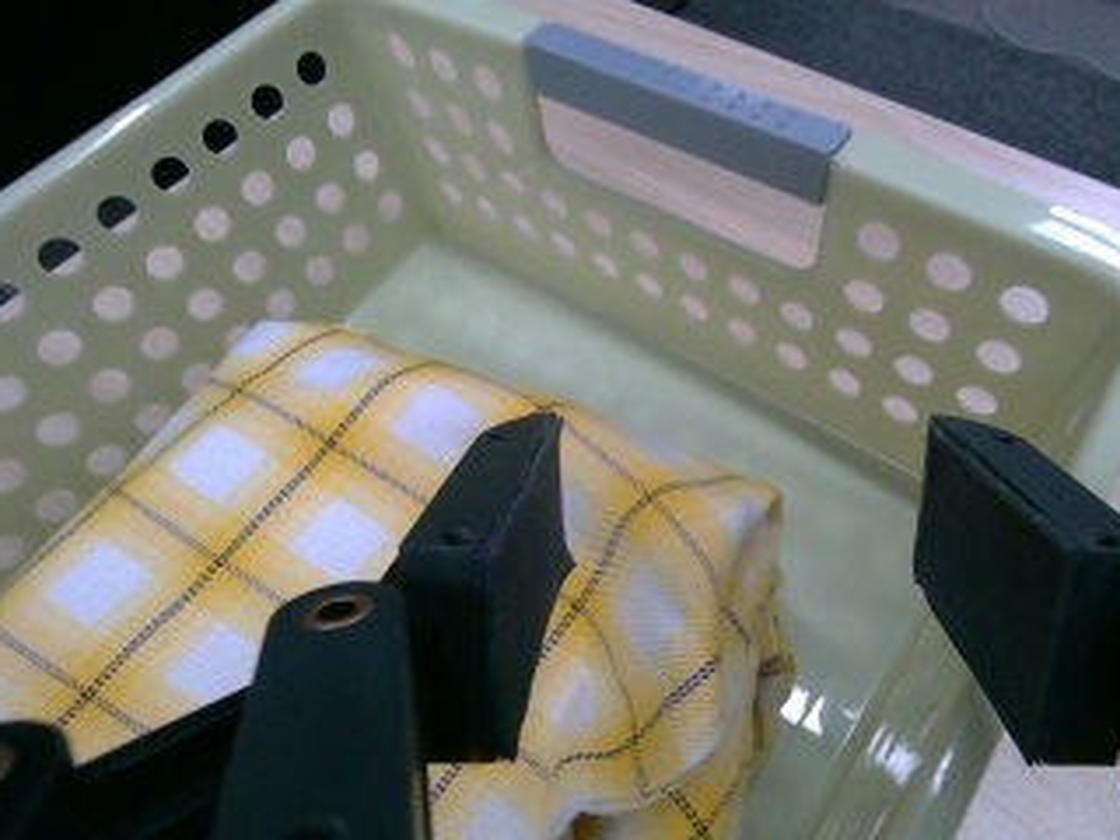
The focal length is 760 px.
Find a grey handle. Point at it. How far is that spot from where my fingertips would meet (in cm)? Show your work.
Where the fingertips would meet: at (730, 464), depth: about 11.2 cm
Grey handle: at (771, 141), depth: about 14.9 cm
Ahead = object depth - fingertip depth = 14.9 - 11.2 = 3.7 cm
Right of the fingertips: about 1.1 cm
Down from the fingertips: about -6.1 cm
Total distance = sqrt(ahead^2 + right^2 + down^2) = sqrt(3.7^2 + 1.1^2 + (-6.1)^2) = 7.2 cm
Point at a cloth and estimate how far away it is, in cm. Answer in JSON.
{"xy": [260, 509], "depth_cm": 14.5}
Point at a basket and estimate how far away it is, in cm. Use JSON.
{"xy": [334, 183], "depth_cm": 21.9}
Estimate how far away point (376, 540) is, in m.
0.145
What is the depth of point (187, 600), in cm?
13.8
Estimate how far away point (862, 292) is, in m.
0.161
